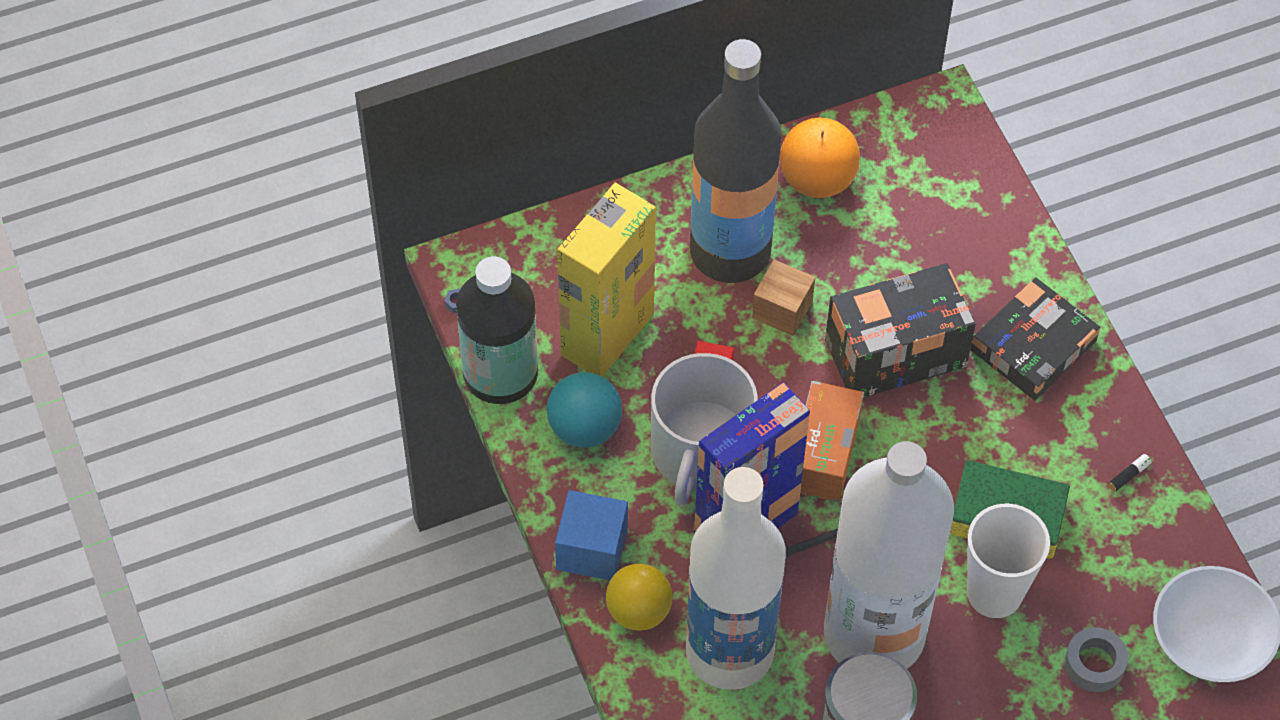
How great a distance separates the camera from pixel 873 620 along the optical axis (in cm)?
228.2

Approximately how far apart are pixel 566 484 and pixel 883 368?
0.299 metres

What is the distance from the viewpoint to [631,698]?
236.6 centimetres

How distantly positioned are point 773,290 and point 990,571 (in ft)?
1.177

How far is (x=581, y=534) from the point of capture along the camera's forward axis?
2386mm

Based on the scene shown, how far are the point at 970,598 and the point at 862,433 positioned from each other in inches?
7.41

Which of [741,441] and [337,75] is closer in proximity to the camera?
[741,441]

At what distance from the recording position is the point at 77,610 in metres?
3.142

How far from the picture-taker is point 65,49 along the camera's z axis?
3536 mm

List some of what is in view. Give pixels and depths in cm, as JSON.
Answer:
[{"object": "mug", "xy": [693, 412], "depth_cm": 250.2}]

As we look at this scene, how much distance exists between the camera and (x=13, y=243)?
338.9 centimetres

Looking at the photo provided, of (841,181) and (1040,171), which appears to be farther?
(1040,171)

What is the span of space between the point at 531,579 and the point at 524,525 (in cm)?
72.3

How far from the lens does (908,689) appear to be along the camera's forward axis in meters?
2.253

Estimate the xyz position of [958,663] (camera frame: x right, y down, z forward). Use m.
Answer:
(0.272, 0.259, 2.385)

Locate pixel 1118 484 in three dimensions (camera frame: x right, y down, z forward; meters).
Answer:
(0.422, 0.110, 2.462)

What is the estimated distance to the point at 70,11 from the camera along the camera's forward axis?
356.7 centimetres

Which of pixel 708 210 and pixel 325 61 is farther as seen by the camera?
pixel 325 61
